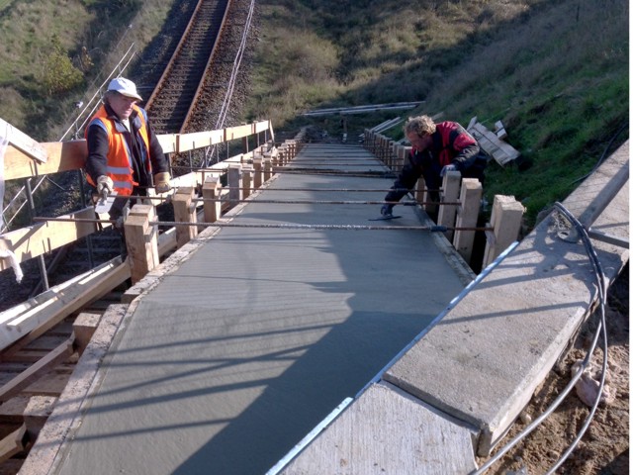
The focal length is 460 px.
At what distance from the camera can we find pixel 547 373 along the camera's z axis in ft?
7.04

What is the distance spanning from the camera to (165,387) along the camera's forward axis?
2.30 metres

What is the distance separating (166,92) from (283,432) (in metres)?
18.2

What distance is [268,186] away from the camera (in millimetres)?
7637

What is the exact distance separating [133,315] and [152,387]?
710mm

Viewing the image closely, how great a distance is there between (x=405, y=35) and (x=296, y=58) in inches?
273

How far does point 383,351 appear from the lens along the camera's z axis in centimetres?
252

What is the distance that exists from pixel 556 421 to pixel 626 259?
1.12 m

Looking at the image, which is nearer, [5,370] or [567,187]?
[5,370]

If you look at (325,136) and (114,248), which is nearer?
(114,248)

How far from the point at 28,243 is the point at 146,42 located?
23583mm

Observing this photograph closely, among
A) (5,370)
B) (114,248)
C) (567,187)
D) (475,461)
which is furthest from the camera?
(114,248)

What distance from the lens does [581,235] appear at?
2697mm

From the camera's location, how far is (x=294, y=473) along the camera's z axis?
1477 mm

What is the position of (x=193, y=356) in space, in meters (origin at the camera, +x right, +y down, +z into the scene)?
(-0.67, 0.65, 2.51)

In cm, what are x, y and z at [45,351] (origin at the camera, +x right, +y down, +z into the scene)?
(-221, 93, 376)

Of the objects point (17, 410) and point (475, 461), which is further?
point (17, 410)

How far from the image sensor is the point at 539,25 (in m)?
17.7

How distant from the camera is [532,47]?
1476 centimetres

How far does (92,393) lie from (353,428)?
140 cm

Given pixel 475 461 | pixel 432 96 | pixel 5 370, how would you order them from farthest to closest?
1. pixel 432 96
2. pixel 5 370
3. pixel 475 461

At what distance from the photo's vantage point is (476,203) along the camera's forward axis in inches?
160

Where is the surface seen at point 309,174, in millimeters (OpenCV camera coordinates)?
(-149, -1260, 9242)
